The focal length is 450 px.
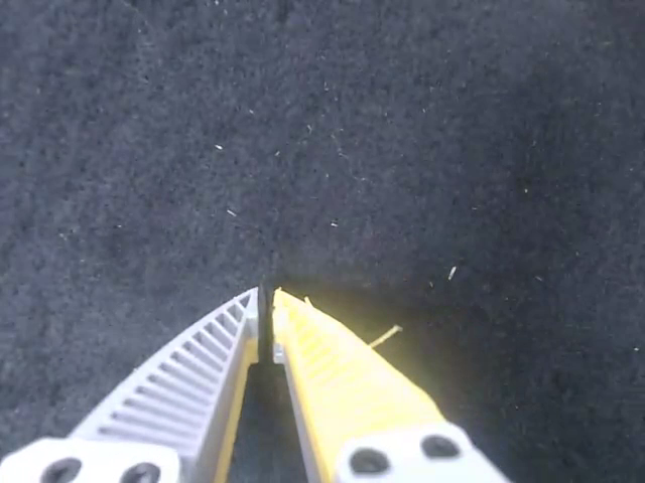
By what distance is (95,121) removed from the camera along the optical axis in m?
0.14

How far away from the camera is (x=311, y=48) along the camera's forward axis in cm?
14.3

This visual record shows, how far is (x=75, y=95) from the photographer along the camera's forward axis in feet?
0.45

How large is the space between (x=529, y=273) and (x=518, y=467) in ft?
0.21

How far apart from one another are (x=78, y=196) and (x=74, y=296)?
0.03m

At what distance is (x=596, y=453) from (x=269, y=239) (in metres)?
0.13

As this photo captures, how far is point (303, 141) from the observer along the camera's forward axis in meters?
0.14

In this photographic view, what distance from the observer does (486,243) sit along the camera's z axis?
148 mm

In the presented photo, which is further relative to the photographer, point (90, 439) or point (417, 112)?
point (417, 112)

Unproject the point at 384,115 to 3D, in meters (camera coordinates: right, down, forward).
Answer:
(0.020, -0.040, 0.145)

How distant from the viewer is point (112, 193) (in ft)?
0.46

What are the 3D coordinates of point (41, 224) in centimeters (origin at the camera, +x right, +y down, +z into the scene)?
(-8.4, -0.5, 13.8)

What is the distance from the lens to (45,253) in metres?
0.14

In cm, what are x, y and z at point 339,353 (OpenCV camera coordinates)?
(0.4, 2.6, 10.5)

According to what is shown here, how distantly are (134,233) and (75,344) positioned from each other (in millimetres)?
39

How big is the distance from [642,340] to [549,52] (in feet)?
0.33

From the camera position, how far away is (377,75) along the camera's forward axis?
5.68 inches

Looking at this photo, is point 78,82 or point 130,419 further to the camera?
point 78,82

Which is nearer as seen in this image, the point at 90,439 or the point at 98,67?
the point at 90,439

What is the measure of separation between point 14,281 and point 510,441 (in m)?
0.17

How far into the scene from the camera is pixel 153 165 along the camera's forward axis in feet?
0.46
